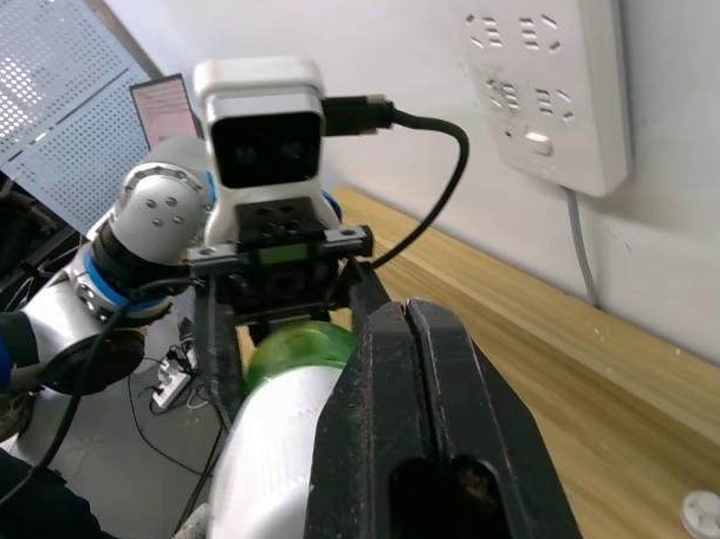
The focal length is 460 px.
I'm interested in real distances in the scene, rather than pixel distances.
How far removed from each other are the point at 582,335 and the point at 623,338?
1.29 inches

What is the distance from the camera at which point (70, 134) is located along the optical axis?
1186 millimetres

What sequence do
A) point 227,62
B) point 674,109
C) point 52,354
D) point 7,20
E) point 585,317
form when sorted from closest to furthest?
1. point 227,62
2. point 674,109
3. point 52,354
4. point 585,317
5. point 7,20

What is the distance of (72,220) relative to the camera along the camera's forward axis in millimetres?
1278

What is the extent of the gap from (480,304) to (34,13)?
4.019 ft

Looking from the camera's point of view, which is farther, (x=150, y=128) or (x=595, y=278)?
(x=150, y=128)

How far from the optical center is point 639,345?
1.242 ft

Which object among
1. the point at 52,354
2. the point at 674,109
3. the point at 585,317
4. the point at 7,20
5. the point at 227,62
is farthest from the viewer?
the point at 7,20

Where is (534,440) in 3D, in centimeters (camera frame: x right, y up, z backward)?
(2.4, -2.4, -6.3)

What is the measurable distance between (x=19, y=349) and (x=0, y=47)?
1.122 meters

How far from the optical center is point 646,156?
26.7 cm

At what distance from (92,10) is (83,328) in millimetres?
1124

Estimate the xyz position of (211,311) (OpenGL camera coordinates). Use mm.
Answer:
(-56, -16, -174)

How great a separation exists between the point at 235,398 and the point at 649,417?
1.087ft

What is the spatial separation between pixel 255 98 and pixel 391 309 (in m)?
0.109

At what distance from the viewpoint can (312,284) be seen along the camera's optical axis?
20.3 centimetres

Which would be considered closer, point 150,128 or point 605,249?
point 605,249

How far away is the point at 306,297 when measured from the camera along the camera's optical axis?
0.675 feet

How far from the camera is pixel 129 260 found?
0.947 ft

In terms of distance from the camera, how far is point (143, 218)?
0.274 metres

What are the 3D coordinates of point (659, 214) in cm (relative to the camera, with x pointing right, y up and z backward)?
(19.8, 3.6, -29.9)

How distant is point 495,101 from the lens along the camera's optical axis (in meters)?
0.301

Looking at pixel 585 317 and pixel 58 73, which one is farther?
pixel 58 73
